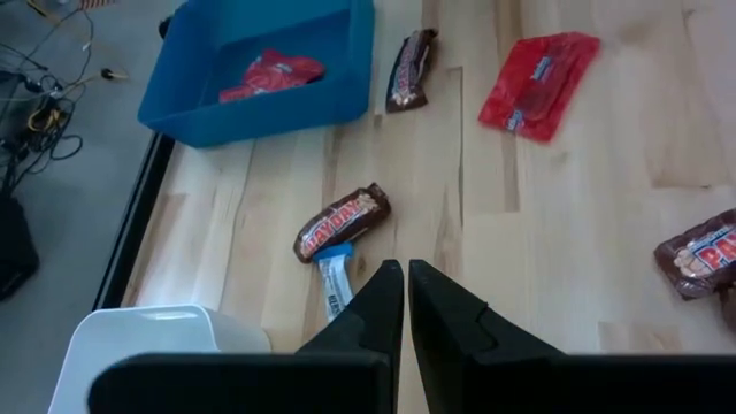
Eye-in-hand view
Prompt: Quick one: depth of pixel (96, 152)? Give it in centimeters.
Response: It's about 209.5 cm away.

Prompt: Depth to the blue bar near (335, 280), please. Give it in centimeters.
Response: That's 29.3 cm.

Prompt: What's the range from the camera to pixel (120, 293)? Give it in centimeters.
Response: It's roughly 39.8 cm from the lens.

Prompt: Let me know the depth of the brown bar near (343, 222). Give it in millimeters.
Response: About 309 mm.

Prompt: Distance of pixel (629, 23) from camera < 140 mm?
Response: No

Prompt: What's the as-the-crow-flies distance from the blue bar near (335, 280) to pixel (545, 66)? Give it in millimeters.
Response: roughly 252 mm

